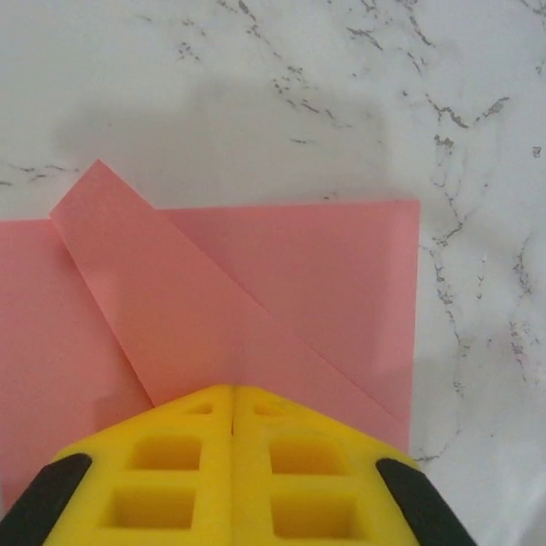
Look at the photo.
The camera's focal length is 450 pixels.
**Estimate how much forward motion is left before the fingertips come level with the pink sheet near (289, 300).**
0.5 inches

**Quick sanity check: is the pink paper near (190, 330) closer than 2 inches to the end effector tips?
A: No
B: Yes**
B

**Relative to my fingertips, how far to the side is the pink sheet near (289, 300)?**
0.5 inches right

